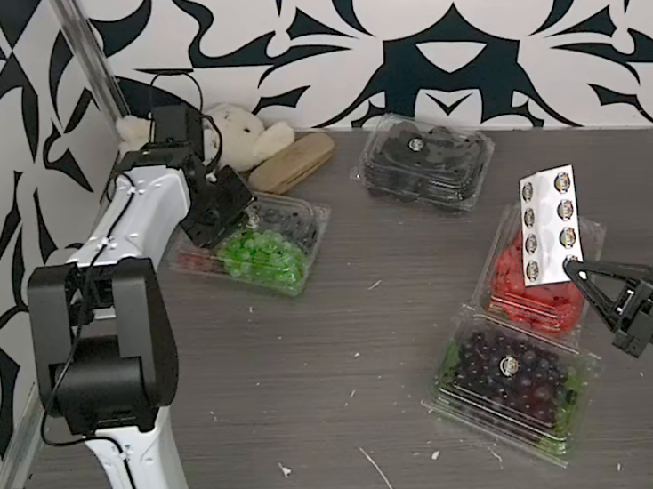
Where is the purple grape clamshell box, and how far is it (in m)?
(528, 391), 0.842 m
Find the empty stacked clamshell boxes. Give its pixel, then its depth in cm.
(407, 154), 109.0 cm
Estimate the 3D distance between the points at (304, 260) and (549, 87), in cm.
54.1
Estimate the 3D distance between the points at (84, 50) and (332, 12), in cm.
40.7
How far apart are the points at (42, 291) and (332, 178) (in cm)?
67.3
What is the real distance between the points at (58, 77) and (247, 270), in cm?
44.6
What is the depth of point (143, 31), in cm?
110.9
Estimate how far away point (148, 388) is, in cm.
53.3
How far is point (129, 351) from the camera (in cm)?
52.6
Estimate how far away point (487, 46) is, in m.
1.14
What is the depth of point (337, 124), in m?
1.26
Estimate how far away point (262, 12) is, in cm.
108.0
